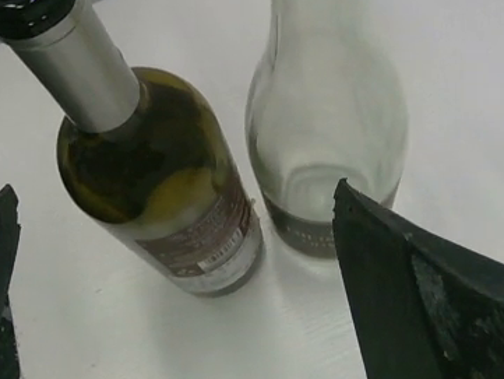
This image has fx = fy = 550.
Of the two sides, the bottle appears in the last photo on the left.
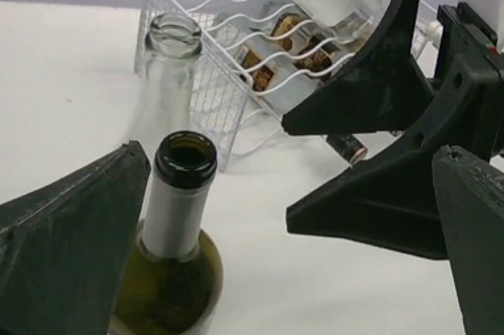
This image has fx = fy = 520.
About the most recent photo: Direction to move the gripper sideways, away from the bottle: right.
